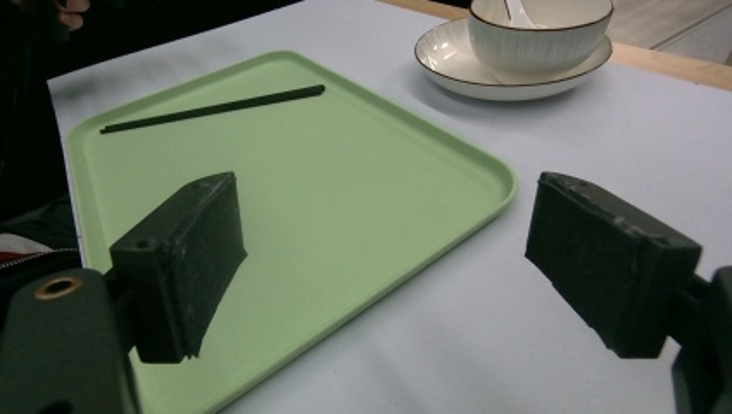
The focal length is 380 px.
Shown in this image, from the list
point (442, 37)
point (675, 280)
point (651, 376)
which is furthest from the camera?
point (442, 37)

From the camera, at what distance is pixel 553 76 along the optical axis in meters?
0.32

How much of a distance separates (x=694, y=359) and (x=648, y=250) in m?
0.02

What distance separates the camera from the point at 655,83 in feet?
1.12

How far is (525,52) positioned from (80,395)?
342 millimetres

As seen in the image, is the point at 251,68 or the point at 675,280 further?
the point at 251,68

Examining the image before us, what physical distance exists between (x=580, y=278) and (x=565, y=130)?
0.856ft

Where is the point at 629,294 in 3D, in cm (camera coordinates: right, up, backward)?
(5.1, -1.7, -7.2)

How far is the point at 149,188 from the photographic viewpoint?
0.31 metres

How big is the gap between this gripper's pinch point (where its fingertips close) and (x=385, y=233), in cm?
13.1

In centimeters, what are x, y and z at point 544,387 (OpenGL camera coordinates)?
(7.9, -8.0, -16.5)

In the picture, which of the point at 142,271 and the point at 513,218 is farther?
the point at 513,218

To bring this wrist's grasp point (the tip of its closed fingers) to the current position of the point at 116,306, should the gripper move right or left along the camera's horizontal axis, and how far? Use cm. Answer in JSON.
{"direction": "left", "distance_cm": 5.3}

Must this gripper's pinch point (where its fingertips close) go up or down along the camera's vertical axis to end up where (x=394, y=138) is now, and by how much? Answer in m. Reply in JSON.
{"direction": "up", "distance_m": 0.064}

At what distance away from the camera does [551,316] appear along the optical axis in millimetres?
189

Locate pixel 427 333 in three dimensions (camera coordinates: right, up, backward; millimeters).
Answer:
(32, -65, -192)

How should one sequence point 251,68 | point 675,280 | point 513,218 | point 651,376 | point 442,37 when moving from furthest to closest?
point 251,68 → point 442,37 → point 513,218 → point 651,376 → point 675,280

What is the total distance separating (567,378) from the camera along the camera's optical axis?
16.6 centimetres

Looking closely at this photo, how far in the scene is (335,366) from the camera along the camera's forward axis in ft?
0.61

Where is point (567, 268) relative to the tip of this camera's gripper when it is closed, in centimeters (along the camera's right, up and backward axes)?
(3.9, -0.8, 2.4)

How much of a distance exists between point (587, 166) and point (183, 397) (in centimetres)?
29.1

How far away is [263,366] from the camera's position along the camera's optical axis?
0.584ft

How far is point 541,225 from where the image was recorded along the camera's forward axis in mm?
96

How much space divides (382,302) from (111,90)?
18.99 inches

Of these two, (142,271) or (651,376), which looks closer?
(142,271)

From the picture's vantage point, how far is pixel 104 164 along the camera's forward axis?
345mm

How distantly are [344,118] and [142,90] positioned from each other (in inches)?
11.61
